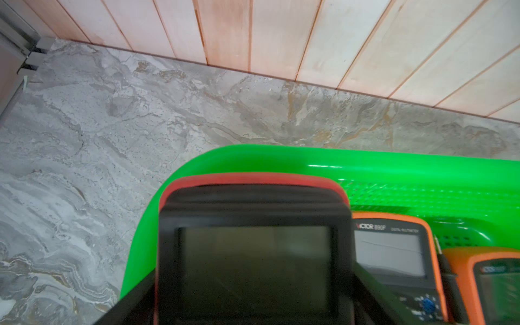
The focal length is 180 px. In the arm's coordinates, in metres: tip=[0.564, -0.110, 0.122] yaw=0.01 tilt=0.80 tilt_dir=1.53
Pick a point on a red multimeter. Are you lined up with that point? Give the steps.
Red multimeter: pixel (252, 197)
Spot straight below the gripper: (250, 250)
Offset right in the image ≈ -0.004 m
Offset up in the image ≈ 0.028 m
Image right, in the arm's axes = (cos(yaw), sin(yaw)) = (cos(0.01), sin(0.01)) = (1.000, 0.010)
Image up, in the arm's axes = (-sin(yaw), cos(yaw)) = (-0.010, 1.000)
Move = offset right × image right + offset up × image up = -0.004 × (1.000, 0.010) + 0.028 × (-0.010, 1.000) = (-0.004, 0.028) m
Target = tip + move = (0.564, -0.110) + (-0.004, 0.028) = (0.560, -0.082) m
Length of the move = √((-0.004)² + 0.028²) = 0.028 m
Lined up (within 0.02 m)? 0.028 ≥ 0.02, so no
